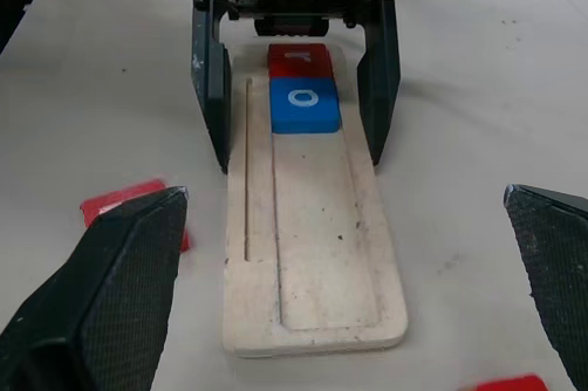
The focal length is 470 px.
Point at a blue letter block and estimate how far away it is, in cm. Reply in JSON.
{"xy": [302, 101], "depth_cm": 21.5}
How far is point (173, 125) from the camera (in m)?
0.209
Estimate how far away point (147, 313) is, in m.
0.075
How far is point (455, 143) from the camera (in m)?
0.220
